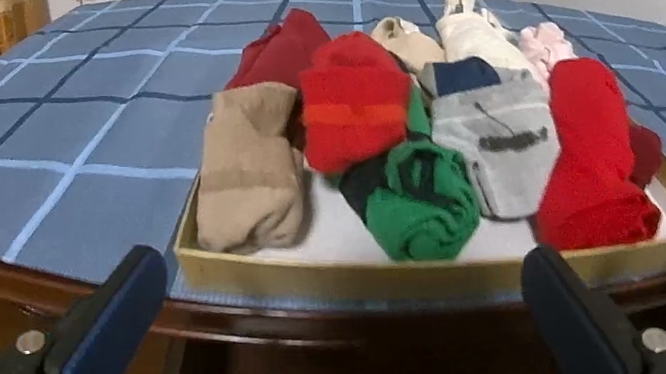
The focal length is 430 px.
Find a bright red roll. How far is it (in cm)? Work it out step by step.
Location: (355, 97)
Endpoints: (301, 106), (409, 98)
Size in the image = sqrt((409 - 301)**2 + (106 - 98)**2) = 108 px
Actual size ~ 5.5 cm
Distance = focal length * actual size / size in the image = 430 * 5.5 / 108 = 21.9 cm
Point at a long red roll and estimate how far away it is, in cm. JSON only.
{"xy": [594, 161], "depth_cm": 20.0}
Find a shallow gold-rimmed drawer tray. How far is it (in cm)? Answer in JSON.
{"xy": [355, 269], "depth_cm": 16.8}
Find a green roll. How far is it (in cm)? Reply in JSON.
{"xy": [418, 203], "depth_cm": 19.3}
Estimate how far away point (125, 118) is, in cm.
31.4
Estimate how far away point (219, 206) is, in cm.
18.8
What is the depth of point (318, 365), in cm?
29.4
